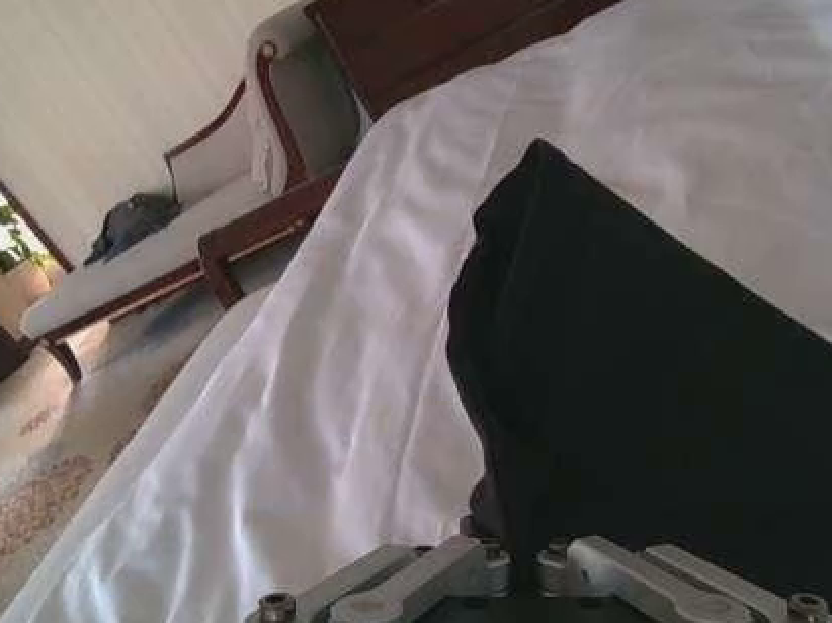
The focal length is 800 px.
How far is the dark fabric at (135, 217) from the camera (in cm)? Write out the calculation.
Actual size ≈ 43.7 cm
Opposite edges: (93, 244), (169, 198)
Apparent size = √((169 - 93)² + (244 - 198)²) = 89 px
Distance = focal length × actual size / apparent size = 800 × 43.7 / 89 = 392.8 cm
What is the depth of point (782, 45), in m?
0.82
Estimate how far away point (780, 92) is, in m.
0.72
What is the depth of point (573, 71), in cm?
113.9
